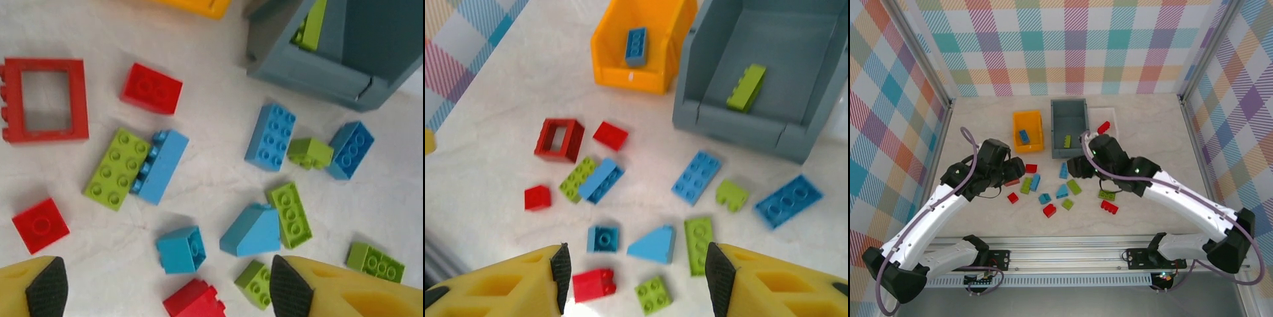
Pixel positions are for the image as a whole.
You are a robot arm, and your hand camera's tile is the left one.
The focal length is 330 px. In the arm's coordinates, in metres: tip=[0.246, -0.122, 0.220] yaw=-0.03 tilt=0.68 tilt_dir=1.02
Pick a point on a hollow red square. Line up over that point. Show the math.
Hollow red square: pixel (43, 99)
Where the gripper would land: (76, 218)
Offset right in the image ≈ -0.030 m
Offset up in the image ≈ 0.099 m
Image right, in the arm's axes = (cos(yaw), sin(yaw)) = (cos(-0.03), sin(-0.03)) = (1.000, -0.030)
Image up, in the arm's axes = (-sin(yaw), cos(yaw)) = (0.030, 1.000)
Move = offset right × image right + offset up × image up = -0.030 × (1.000, -0.030) + 0.099 × (0.030, 1.000) = (-0.027, 0.100) m
Target = tip + move = (0.246, -0.122) + (-0.027, 0.100) = (0.219, -0.022) m
Length of the move = √((-0.027)² + 0.100²) = 0.104 m
Lined up before moving (within 0.02 m)? 0.104 ≥ 0.02, so no
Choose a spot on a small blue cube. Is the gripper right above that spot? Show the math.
Small blue cube: pixel (181, 248)
Where the gripper would land: (76, 218)
Offset right in the image ≈ 0.084 m
Offset up in the image ≈ -0.026 m
Image right, in the arm's axes = (cos(yaw), sin(yaw)) = (cos(-0.03), sin(-0.03)) = (1.000, -0.030)
Image up, in the arm's axes = (-sin(yaw), cos(yaw)) = (0.030, 1.000)
Move = offset right × image right + offset up × image up = 0.084 × (1.000, -0.030) + (-0.026) × (0.030, 1.000) = (0.083, -0.029) m
Target = tip + move = (0.246, -0.122) + (0.083, -0.029) = (0.329, -0.151) m
Length of the move = √(0.083² + (-0.029)²) = 0.088 m
Lined up (within 0.02 m)? 0.088 ≥ 0.02, so no
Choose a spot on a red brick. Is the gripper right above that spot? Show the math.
Red brick: pixel (195, 309)
Where the gripper would land: (76, 218)
Offset right in the image ≈ 0.094 m
Offset up in the image ≈ -0.077 m
Image right, in the arm's axes = (cos(yaw), sin(yaw)) = (cos(-0.03), sin(-0.03)) = (1.000, -0.030)
Image up, in the arm's axes = (-sin(yaw), cos(yaw)) = (0.030, 1.000)
Move = offset right × image right + offset up × image up = 0.094 × (1.000, -0.030) + (-0.077) × (0.030, 1.000) = (0.092, -0.080) m
Target = tip + move = (0.246, -0.122) + (0.092, -0.080) = (0.338, -0.202) m
Length of the move = √(0.092² + (-0.080)²) = 0.122 m
Lined up (within 0.02 m)? 0.122 ≥ 0.02, so no
